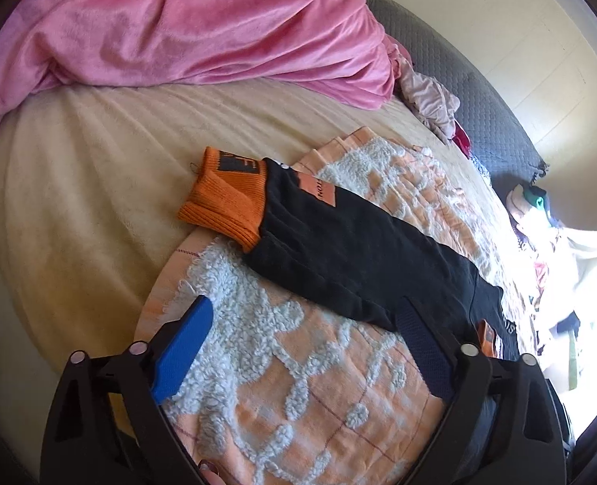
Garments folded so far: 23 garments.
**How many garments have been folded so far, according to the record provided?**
23 garments.

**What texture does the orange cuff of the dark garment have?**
The orange cuff has a ribbed knit texture.

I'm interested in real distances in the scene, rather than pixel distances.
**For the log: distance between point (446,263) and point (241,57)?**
~35.2 centimeters

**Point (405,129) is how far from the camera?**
~60.3 centimeters

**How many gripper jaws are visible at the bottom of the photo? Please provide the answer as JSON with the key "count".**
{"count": 2}

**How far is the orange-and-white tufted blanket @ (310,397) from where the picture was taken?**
~12.5 centimeters

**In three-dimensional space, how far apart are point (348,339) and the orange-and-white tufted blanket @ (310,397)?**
~4.9 centimeters

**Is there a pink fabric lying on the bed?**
Yes, there is.

